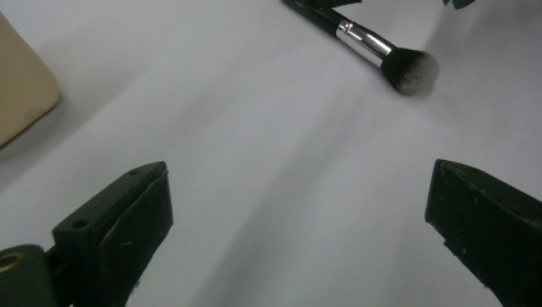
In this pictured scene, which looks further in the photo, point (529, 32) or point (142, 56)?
point (529, 32)

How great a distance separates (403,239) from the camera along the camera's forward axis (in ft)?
0.530

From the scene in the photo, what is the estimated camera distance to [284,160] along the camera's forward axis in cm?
18.4

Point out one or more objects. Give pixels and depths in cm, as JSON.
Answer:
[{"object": "thick brush", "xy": [376, 49], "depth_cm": 22.0}, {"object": "beige square cup", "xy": [19, 90], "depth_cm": 16.5}]

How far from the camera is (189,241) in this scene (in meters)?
0.155

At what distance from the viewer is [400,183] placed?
0.590 ft

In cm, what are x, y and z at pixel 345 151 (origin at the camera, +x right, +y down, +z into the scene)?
(5.1, -0.1, 19.0)

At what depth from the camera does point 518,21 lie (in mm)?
275

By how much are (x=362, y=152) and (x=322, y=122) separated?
1.40 inches

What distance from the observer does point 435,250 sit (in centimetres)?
15.9

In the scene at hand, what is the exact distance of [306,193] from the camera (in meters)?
0.173

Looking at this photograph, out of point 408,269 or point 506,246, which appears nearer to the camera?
point 506,246

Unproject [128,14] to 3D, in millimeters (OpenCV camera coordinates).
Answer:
(-130, -126, 249)

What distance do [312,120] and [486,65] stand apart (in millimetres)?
172

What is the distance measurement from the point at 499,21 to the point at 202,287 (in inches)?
14.02

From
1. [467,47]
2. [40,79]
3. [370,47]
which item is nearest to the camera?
[40,79]

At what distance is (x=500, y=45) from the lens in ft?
0.841

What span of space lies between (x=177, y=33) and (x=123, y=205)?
21.3 cm
